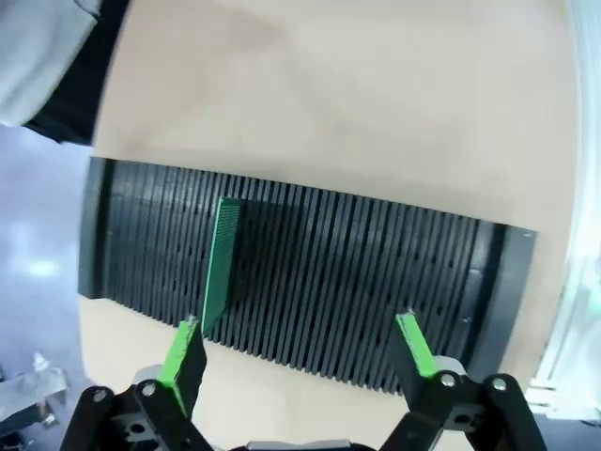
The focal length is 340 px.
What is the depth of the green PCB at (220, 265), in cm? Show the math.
Actual size ≈ 12.1 cm
Opposite edges: (211, 327), (230, 198)
Size in the image = sqrt((230 - 211)^2 + (327 - 198)^2) = 130 px
Distance = focal length * actual size / size in the image = 340 * 12.1 / 130 = 31.6 cm
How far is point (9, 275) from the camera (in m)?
1.79
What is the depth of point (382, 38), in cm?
30.9
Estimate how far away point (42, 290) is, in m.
1.67
